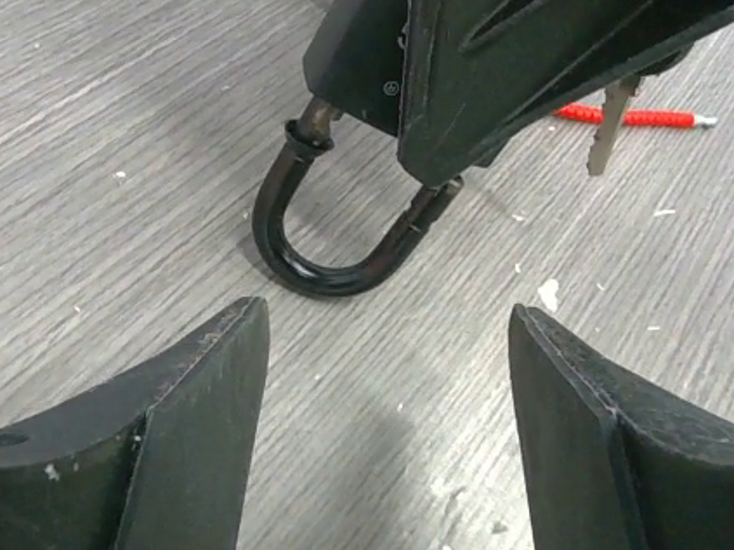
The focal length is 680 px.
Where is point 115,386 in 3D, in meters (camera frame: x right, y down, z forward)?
(-0.035, 0.015, 0.097)

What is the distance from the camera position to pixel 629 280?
221 mm

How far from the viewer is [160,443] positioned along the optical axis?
0.274 feet

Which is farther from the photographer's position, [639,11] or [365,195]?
[365,195]

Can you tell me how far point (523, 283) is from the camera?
20.9 cm

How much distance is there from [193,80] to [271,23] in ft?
0.123

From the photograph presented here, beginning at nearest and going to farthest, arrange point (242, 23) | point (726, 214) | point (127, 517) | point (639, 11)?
point (127, 517) < point (639, 11) < point (242, 23) < point (726, 214)

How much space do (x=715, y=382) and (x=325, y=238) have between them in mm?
132

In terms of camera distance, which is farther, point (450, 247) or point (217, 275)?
point (450, 247)

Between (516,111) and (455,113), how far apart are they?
13 millimetres

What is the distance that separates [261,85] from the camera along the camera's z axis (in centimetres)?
21.4

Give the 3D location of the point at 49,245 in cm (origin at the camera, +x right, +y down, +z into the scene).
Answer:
(-8.0, -0.8, 17.4)

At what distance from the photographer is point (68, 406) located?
3.54 inches

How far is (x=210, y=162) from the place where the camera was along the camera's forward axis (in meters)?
0.197

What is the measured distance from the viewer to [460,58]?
13.1 cm

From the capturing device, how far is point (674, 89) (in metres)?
0.271

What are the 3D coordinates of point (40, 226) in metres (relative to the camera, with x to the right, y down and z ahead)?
(-0.083, -0.013, 0.176)

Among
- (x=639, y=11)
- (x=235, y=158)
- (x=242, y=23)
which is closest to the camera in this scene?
(x=639, y=11)

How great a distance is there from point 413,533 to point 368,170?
0.105 metres

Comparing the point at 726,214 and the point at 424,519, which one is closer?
the point at 424,519

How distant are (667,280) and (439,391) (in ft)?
0.313

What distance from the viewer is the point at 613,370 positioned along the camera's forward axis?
0.333ft

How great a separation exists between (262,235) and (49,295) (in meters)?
0.054
